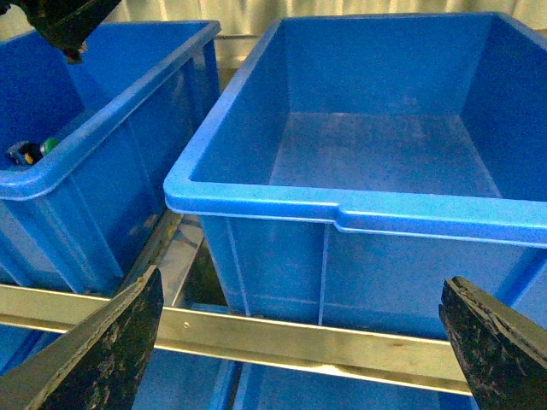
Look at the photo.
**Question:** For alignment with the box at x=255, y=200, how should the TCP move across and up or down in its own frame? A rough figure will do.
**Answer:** 0.02 metres left, then 0.03 metres down

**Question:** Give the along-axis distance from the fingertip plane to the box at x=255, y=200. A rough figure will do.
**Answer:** 0.11 metres

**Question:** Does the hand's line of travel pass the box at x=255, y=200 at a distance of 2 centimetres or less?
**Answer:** no

